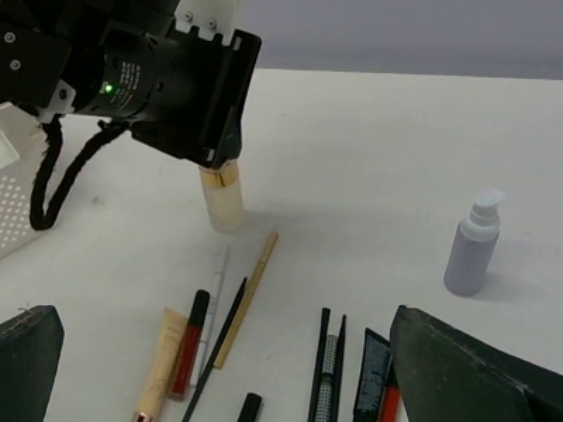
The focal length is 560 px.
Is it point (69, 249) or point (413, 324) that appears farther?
point (69, 249)

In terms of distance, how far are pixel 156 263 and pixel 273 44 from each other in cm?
37.8

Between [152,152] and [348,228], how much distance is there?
0.821 feet

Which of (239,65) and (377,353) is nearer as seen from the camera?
(239,65)

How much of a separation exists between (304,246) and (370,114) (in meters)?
0.21

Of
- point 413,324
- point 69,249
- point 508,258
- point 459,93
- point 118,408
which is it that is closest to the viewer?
point 413,324

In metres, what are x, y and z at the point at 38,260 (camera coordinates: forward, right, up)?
(0.547, -0.250, -0.051)

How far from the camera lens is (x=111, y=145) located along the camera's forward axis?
2.161ft

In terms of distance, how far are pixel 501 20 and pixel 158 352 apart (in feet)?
1.79

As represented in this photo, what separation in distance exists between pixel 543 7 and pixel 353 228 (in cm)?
35.0

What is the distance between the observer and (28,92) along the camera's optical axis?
10.20 inches

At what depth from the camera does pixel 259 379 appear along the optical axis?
449mm

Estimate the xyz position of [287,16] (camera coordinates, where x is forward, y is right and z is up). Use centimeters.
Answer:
(73.1, 0.7, 25.0)

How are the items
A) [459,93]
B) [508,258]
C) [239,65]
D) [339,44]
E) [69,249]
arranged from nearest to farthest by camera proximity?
1. [239,65]
2. [508,258]
3. [69,249]
4. [459,93]
5. [339,44]

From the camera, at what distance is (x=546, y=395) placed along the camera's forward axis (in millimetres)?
85

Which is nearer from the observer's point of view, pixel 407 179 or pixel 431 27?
pixel 407 179

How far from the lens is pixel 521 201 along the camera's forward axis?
0.56 metres

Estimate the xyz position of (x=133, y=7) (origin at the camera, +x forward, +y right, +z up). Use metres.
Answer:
(0.284, -0.077, 0.105)

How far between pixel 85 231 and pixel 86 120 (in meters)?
0.19

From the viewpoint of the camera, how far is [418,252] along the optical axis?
1.724ft

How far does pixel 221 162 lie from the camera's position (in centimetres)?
42.3

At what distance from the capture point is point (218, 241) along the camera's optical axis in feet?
1.80

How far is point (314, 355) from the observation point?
461 millimetres
